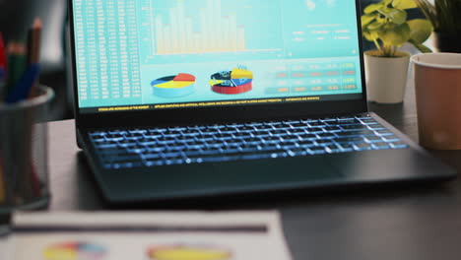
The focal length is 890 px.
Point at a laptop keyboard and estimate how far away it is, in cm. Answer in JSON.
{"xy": [239, 141], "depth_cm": 81.0}
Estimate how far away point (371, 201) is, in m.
0.738
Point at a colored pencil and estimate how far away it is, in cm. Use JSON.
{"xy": [34, 49], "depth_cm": 67.5}
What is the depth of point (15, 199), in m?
0.699
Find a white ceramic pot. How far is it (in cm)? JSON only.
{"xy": [386, 77], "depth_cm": 99.3}
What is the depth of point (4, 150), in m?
0.688
